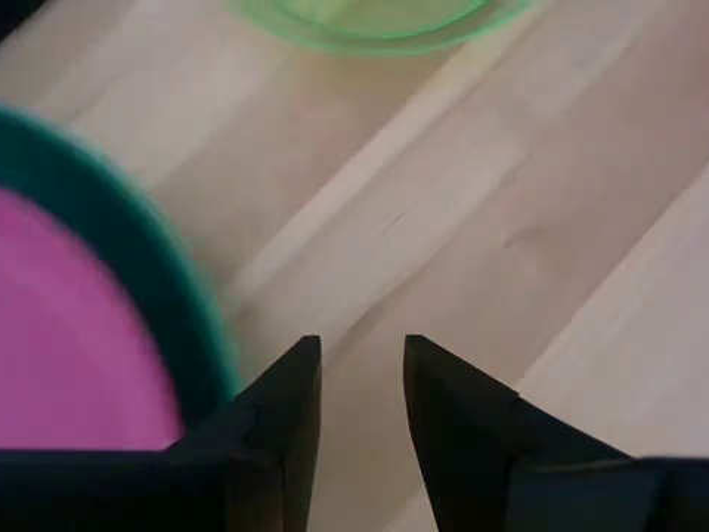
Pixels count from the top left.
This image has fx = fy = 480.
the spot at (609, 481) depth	44 millimetres
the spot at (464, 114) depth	186 millimetres
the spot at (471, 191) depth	179 millimetres
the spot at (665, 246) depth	175 millimetres
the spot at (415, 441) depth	96 millimetres
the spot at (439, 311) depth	170 millimetres
